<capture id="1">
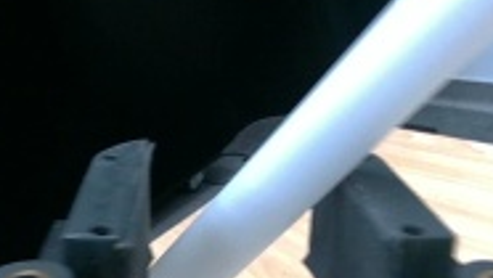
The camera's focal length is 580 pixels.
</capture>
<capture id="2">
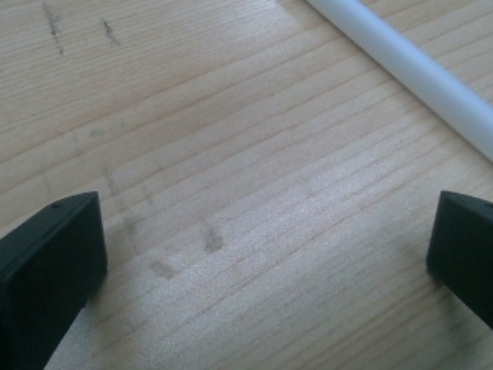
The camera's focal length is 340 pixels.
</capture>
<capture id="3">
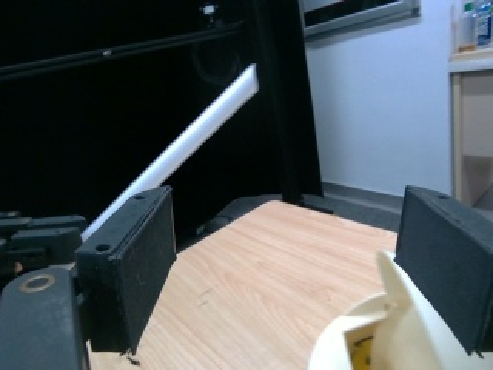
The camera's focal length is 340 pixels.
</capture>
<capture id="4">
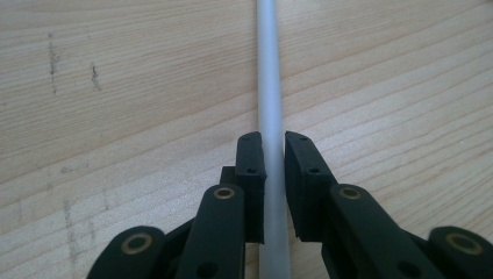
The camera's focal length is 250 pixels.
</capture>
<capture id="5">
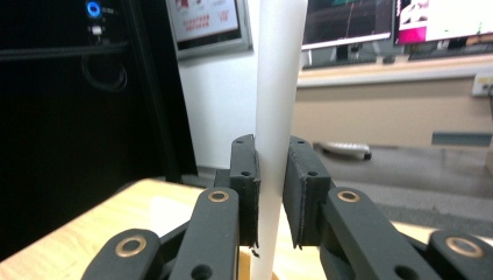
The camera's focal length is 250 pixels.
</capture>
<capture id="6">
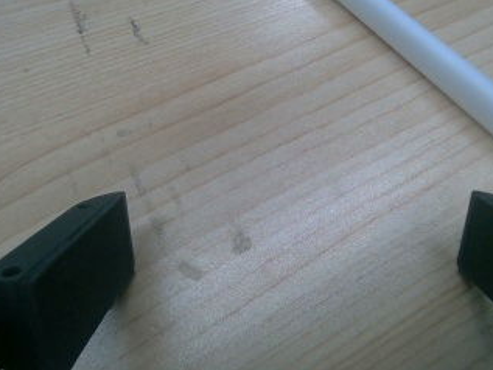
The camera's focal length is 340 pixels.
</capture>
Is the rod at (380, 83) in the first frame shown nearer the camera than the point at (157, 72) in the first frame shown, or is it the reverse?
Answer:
The rod at (380, 83) in the first frame shown
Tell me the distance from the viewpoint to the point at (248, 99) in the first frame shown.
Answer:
~66.8 in
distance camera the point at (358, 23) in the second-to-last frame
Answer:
~58.8 in
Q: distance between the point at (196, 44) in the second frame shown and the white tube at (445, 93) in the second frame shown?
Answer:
~4.0 in
